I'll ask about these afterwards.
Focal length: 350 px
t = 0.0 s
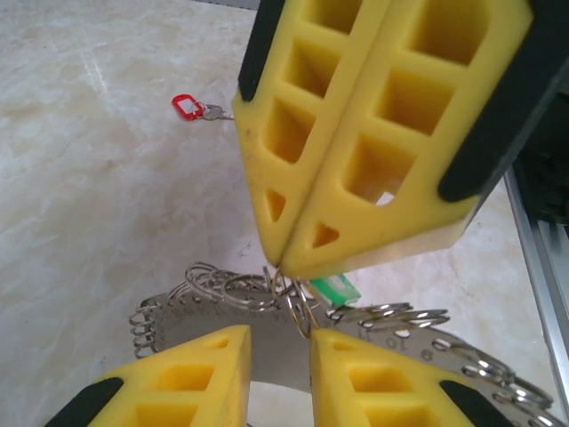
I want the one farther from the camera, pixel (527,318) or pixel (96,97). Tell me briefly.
It would be pixel (96,97).
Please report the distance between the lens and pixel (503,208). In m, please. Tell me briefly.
0.309 meters from the camera.
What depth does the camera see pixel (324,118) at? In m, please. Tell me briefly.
Close to 0.063 meters.
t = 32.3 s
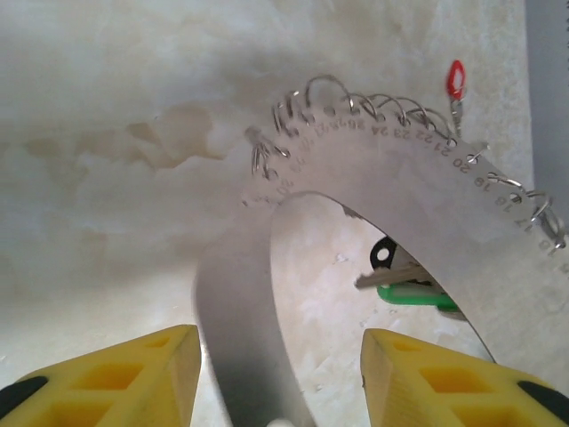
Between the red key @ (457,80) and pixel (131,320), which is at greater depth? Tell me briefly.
The red key @ (457,80) lies farther out.
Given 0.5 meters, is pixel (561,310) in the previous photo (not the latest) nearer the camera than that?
Yes.
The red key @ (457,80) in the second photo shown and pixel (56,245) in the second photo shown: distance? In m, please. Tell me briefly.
0.374 meters
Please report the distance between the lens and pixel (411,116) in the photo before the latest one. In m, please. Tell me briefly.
Maybe 0.062 meters.
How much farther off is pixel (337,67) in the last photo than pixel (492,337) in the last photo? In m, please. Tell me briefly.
Around 0.124 meters, I think.
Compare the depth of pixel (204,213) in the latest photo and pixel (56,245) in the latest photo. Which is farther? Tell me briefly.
Pixel (204,213) in the latest photo lies farther out.
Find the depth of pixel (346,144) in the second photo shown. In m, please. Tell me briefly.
Estimated at 0.125 meters.
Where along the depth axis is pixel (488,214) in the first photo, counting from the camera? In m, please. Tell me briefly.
Somewhere near 0.304 meters.
